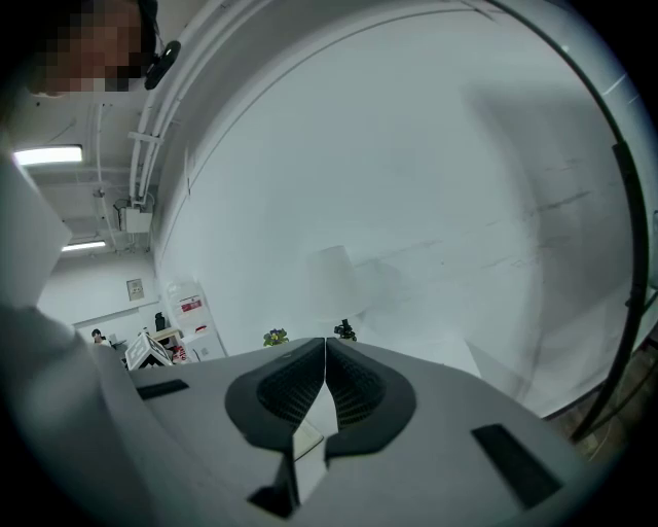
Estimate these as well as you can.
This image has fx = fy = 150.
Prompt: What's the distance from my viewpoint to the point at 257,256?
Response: 72 cm

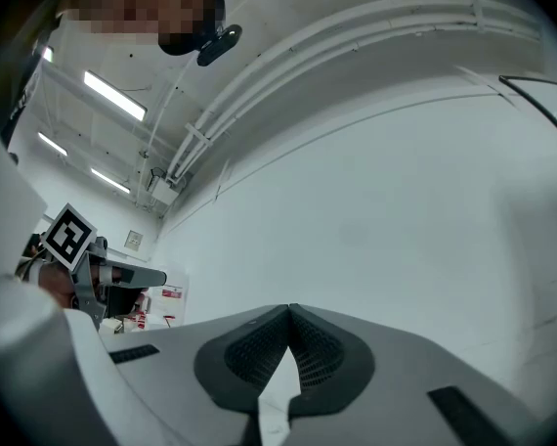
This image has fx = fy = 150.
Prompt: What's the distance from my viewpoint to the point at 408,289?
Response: 31 cm

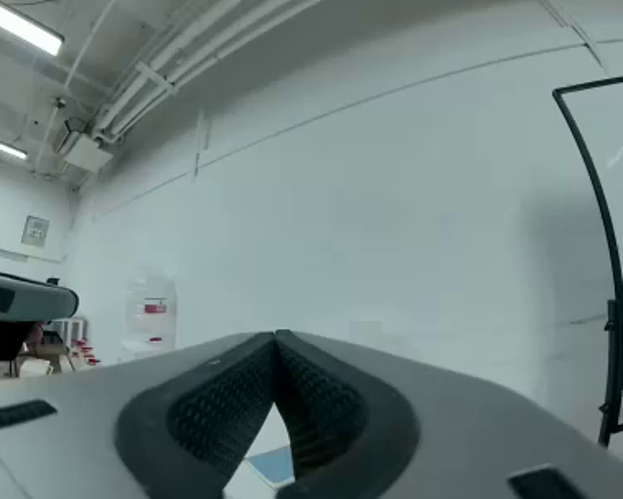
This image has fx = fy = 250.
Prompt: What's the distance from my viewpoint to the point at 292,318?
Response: 116 cm

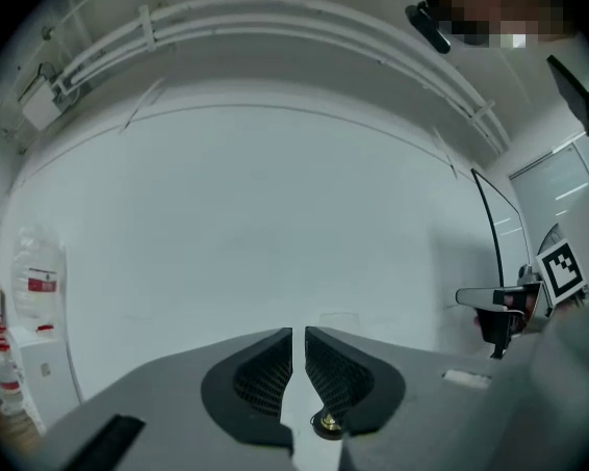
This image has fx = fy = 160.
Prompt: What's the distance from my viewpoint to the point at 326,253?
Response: 57 cm

